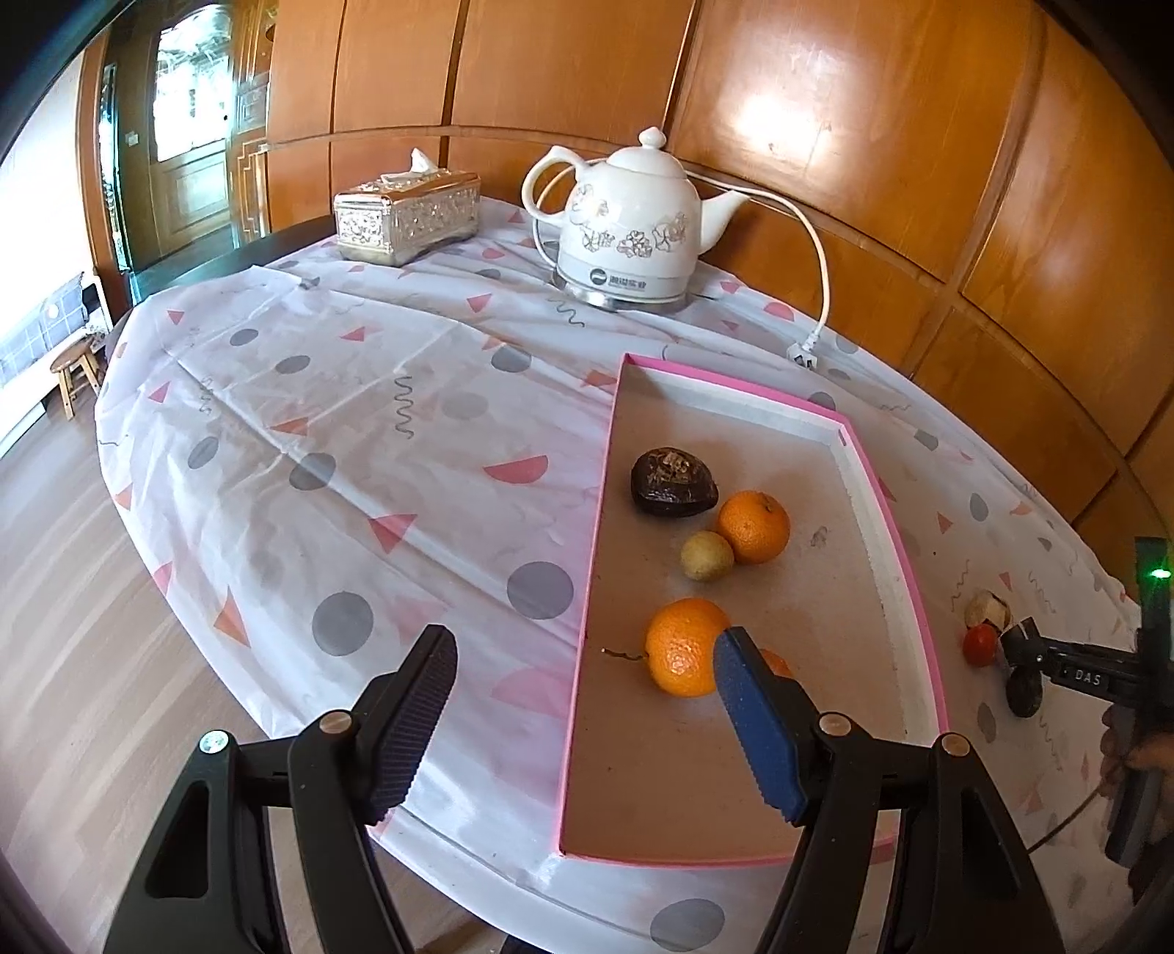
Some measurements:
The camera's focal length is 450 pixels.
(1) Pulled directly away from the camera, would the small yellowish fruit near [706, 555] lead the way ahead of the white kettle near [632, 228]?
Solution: no
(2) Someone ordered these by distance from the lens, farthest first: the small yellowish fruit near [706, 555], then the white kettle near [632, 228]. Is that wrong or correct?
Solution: wrong
